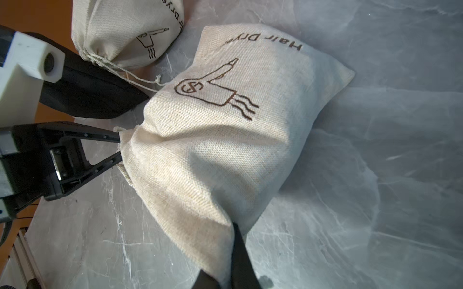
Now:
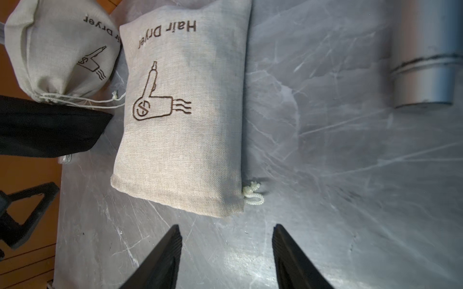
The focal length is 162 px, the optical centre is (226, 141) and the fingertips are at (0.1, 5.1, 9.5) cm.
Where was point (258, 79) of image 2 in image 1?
[337, 145]
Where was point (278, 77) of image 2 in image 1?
[363, 155]
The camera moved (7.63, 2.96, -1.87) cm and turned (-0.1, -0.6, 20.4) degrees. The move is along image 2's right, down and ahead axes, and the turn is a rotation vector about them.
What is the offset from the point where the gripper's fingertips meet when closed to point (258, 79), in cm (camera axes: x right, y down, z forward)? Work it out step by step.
Same point in image 1: (337, 145)
Lens distortion: small
Without the rotation = (337, 145) rotated by (0.1, 0.6, -20.4) degrees = (334, 105)
Shift in x = 334 - 258 = 76 px
Pixels from centre = 334 - 226 = 108 px
Depth = (focal length * move right - pixels from centre * move ahead) / shift = (162 * 7.63 - 108 * (-1.87)) / 76 = (1236.06 - (-201.96)) / 76 = 1438.02 / 76 = 18.9 cm
Right of the camera ≈ 3.7 cm
Down from the camera ≈ -6.7 cm
Offset = (right, down, depth) - fingertips = (3.7, -6.7, 18.9) - (0.1, 5.1, 9.5) = (3.6, -11.8, 9.4) cm
Between the fingers? no
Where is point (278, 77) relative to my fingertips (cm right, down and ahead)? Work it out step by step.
Same point in image 1: (363, 155)
Lens distortion: small
Without the rotation = (363, 155) rotated by (0.1, 0.6, -20.4) degrees = (362, 105)
Shift in x = 362 - 278 = 84 px
Pixels from centre = 362 - 226 = 136 px
Depth = (focal length * move right - pixels from centre * move ahead) / shift = (162 * 7.63 - 136 * (-1.87)) / 84 = (1236.06 - (-254.32)) / 84 = 1490.38 / 84 = 17.7 cm
Right of the camera ≈ 5.7 cm
Down from the camera ≈ -6.5 cm
Offset = (right, down, depth) - fingertips = (5.7, -6.5, 17.7) - (0.1, 5.1, 9.5) = (5.6, -11.6, 8.2) cm
Between the fingers? no
